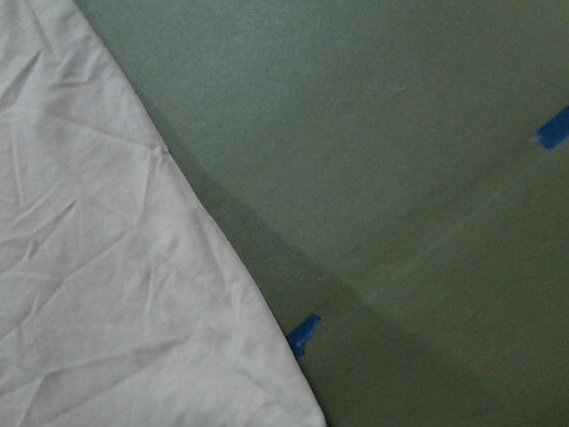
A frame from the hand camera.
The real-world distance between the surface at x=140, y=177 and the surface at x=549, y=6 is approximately 197 mm.
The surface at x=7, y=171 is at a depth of 212 mm.
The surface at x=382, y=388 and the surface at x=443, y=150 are 104 mm apart.
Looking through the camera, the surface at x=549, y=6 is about 203 mm away.
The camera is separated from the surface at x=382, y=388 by 188 mm.
